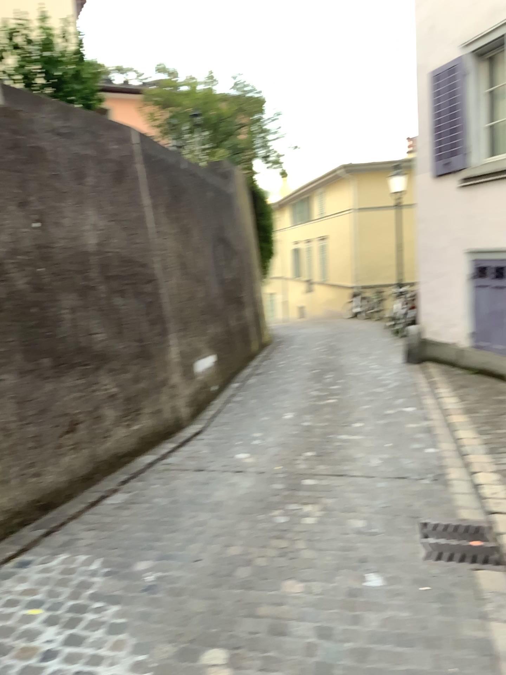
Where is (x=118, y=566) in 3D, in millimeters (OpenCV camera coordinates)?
(-680, 1161, 2840)

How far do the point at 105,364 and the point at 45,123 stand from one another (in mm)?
1739

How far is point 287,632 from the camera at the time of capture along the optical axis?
89.6 inches

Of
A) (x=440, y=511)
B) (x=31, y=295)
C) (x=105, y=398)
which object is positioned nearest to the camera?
(x=440, y=511)

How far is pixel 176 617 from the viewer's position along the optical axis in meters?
2.41

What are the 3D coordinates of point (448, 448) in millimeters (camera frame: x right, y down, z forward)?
(1541, 895, 4492)

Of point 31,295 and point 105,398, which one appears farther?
point 105,398

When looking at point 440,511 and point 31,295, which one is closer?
point 440,511

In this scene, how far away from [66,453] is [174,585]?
145 cm

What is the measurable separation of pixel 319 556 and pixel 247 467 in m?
1.43

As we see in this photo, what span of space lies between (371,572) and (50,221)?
2938 millimetres

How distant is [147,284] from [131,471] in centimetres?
166

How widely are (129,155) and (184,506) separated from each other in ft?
9.92

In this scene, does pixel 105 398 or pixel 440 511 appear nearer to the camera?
pixel 440 511

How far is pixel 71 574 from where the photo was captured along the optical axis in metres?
2.78

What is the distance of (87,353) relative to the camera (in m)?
4.06

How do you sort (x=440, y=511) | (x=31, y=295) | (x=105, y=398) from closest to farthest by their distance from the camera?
(x=440, y=511) → (x=31, y=295) → (x=105, y=398)

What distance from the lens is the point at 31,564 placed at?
2.90m

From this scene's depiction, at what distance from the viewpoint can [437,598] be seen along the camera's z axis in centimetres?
248

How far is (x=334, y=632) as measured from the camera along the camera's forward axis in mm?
2270

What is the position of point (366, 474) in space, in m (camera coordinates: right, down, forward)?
(0.79, 0.98, 3.99)

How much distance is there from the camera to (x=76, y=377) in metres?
3.91

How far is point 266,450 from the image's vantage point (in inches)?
181
